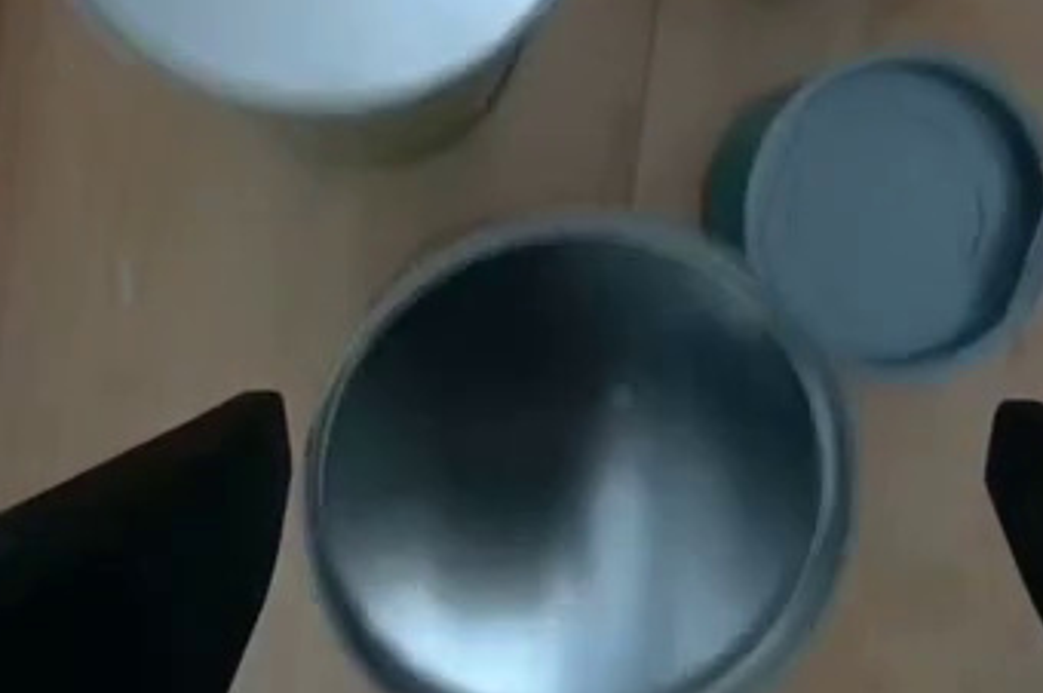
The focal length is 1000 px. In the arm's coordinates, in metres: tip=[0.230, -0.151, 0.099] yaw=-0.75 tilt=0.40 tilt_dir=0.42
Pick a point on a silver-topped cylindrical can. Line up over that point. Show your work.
Silver-topped cylindrical can: pixel (581, 479)
Going straight down, the gripper lands at: (637, 439)
Error right in the image ≈ -0.007 m
Error up in the image ≈ -0.005 m
Image right, in the arm's axes = (cos(yaw), sin(yaw)) = (cos(-0.75), sin(-0.75)) = (0.732, -0.682)
Image up, in the arm's axes = (-sin(yaw), cos(yaw)) = (0.682, 0.732)
Move = error right * image right + error up * image up = -0.007 * (0.732, -0.682) + (-0.005) * (0.682, 0.732) = (-0.009, 0.001) m
New position = tip + move = (0.230, -0.151) + (-0.009, 0.001) = (0.221, -0.150) m
Distance to move = sqrt((-0.009)^2 + 0.001^2) = 0.009 m
Lined up before the move (within 0.02 m)? 0.009 < 0.02, so yes
